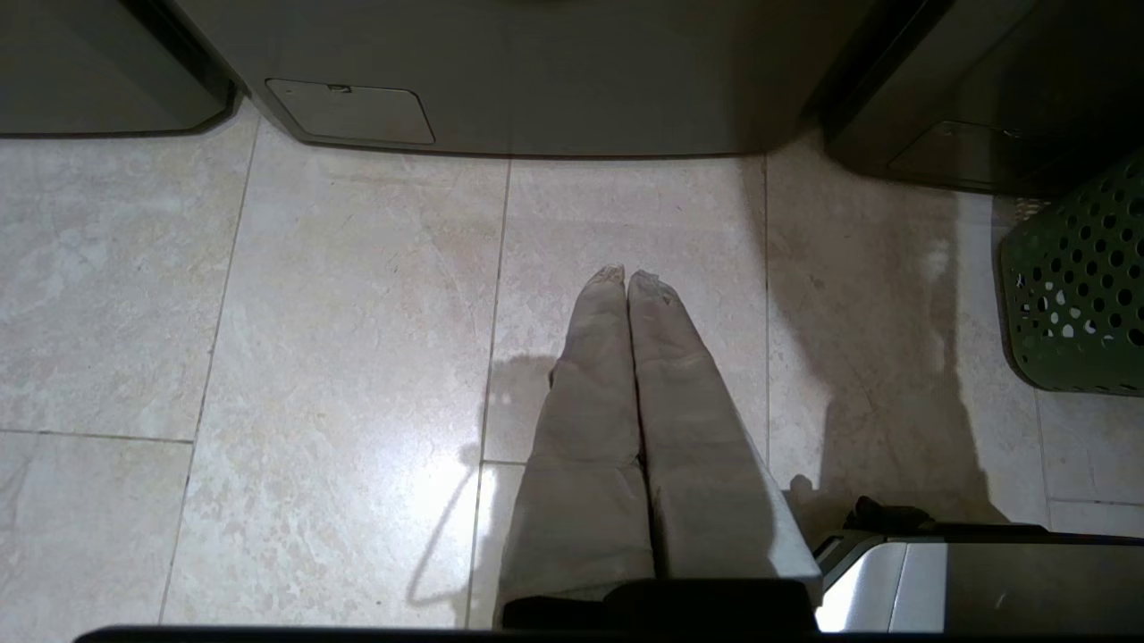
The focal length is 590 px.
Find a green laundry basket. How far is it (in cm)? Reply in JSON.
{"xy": [1074, 248], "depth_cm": 59.3}
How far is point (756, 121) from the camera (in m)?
0.66
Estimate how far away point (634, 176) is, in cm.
75.0
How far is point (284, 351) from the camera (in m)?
0.70
